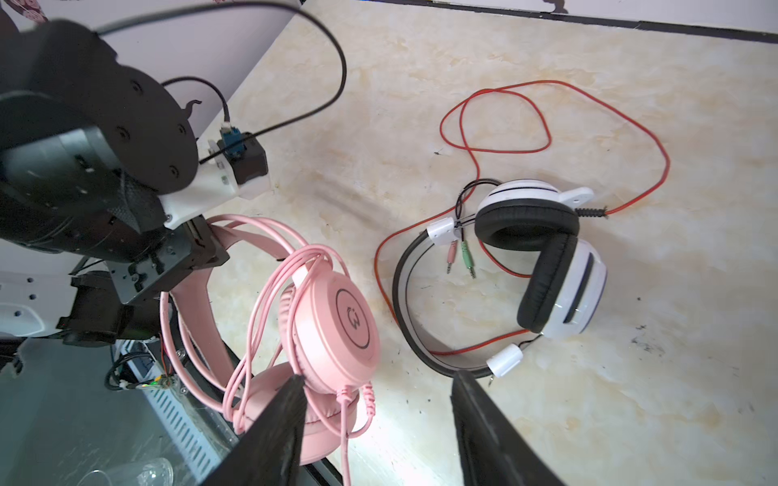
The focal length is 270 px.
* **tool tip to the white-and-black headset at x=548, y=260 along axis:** 14.6 centimetres
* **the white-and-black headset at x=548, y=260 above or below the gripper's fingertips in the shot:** above
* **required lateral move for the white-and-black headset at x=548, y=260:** right
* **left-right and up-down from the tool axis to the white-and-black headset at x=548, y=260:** right by 15.7 centimetres / down by 4.6 centimetres
